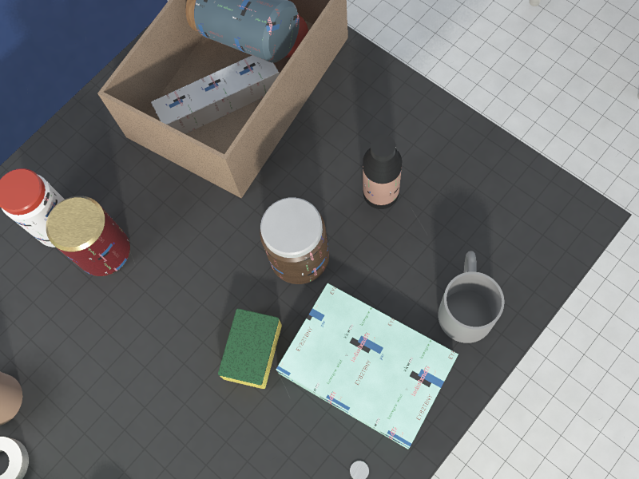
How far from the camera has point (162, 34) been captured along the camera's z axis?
1.00 m

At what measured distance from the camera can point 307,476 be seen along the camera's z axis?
34.38 inches

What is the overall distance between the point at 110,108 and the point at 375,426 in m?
0.54

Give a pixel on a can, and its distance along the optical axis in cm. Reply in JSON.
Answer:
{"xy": [88, 235], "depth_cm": 88.0}

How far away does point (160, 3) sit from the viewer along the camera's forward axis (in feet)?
5.13

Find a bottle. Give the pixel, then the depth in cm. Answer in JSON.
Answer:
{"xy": [382, 172], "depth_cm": 88.8}

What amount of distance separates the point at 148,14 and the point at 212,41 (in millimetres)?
537

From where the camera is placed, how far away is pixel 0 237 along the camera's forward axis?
3.306ft

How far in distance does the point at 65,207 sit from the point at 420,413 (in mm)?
502

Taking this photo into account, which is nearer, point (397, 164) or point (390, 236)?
point (397, 164)

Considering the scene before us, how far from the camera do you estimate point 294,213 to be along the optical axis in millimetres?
865

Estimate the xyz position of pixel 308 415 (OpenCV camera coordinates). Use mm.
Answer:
(-13, 219, 898)

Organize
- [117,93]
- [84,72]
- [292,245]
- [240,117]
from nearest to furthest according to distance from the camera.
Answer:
[292,245] < [117,93] < [240,117] < [84,72]

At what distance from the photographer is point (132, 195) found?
3.337 ft

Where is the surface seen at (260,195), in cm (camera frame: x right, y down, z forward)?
(-8.2, -6.1, 100.5)

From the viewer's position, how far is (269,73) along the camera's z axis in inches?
40.10

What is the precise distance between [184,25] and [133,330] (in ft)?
1.44

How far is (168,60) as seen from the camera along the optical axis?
1.04 metres

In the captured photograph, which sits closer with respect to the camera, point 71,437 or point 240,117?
point 71,437
